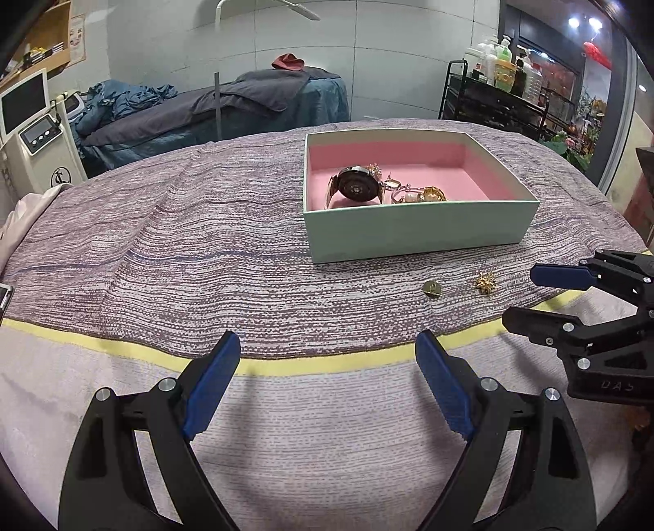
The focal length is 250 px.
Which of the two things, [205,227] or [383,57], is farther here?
[383,57]

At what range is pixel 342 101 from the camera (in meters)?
0.923

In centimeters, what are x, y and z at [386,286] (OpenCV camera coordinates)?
(4.2, 1.6, 17.1)

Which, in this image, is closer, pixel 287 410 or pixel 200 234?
pixel 287 410

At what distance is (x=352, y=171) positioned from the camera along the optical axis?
0.206 metres

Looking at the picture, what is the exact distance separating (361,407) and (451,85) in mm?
1207

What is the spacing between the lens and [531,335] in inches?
4.01

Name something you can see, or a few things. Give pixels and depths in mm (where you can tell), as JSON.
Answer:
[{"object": "tangled bracelets", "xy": [421, 195]}, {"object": "box", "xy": [417, 229], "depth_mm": 167}, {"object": "watch", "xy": [357, 189], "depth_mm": 219}]

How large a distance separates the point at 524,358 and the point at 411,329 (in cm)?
8.3

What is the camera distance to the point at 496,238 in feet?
0.584

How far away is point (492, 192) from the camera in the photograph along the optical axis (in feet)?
0.715

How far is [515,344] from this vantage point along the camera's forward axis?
12.5 centimetres

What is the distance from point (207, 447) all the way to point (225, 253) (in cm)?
14.1

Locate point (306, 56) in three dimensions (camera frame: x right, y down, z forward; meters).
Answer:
(-0.106, -1.120, 1.014)

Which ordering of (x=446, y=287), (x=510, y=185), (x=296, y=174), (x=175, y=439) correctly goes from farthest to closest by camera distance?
(x=296, y=174) > (x=510, y=185) > (x=446, y=287) > (x=175, y=439)

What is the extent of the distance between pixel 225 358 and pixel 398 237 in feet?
0.443

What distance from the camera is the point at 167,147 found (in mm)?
799

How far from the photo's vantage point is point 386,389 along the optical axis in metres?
0.121
